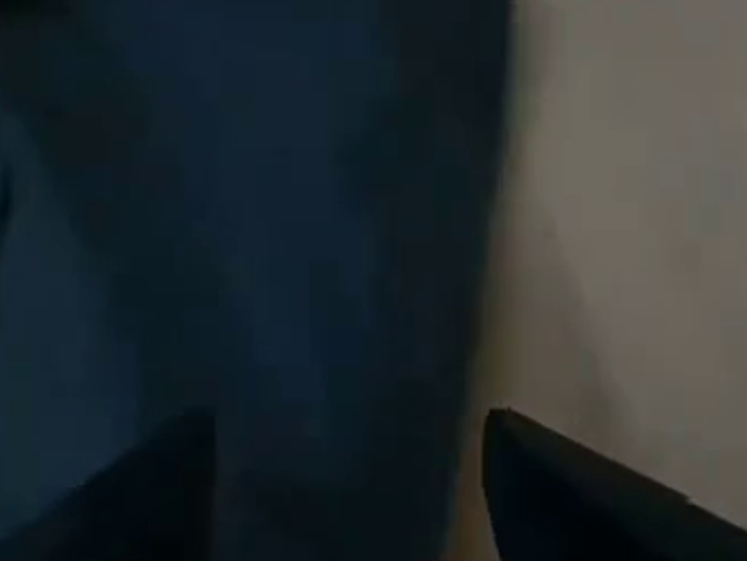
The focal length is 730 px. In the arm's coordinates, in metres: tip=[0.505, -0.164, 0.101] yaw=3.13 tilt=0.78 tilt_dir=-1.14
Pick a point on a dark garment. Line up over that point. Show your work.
Dark garment: pixel (180, 238)
Spot straight below the gripper: (456, 496)
Gap right in the image ≈ -0.067 m
Gap up in the image ≈ 0.070 m
Image right, in the arm's axes = (cos(yaw), sin(yaw)) = (cos(3.13), sin(3.13)) = (-1.000, 0.012)
Image up, in the arm's axes = (-sin(yaw), cos(yaw)) = (-0.012, -1.000)
Move = gap right · image right + gap up · image up = -0.067 · (-1.000, 0.012) + 0.070 · (-0.012, -1.000) = (0.066, -0.071) m
New position = tip + move = (0.505, -0.164) + (0.066, -0.071) = (0.571, -0.235) m
Length of the move = √(0.066² + (-0.071)²) = 0.097 m
Already lined up (within 0.02 m)? 0.097 ≥ 0.02, so no
